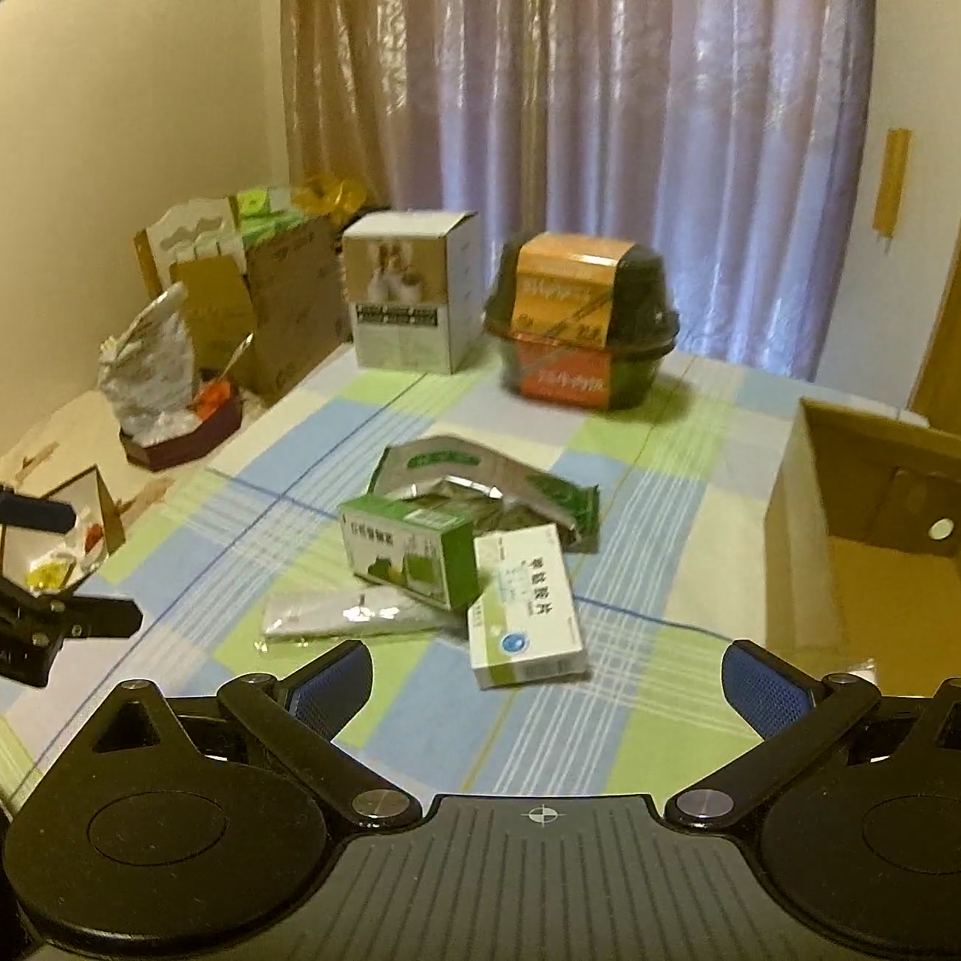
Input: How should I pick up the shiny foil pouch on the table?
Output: Grip it gently by a sealed edge so you don't squash or tear it.
Input: How far do you reckon the white product carton near (x=411, y=295) is from the silver-green foil pouch near (x=469, y=481)? Roughly is fine.
Output: ~0.29 metres
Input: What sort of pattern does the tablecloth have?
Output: Checks with thin stripes
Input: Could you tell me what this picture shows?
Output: A gripper faces a table with a checked cloth, holding small boxes, plastic packages, a dark food container and an open cardboard box, with curtains behind.
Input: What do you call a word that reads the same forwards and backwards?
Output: A palindrome
Input: gripper aperture needed for the green-and-white medicine box near (x=409, y=557)? Roughly is fine.
Output: ~0.06 metres
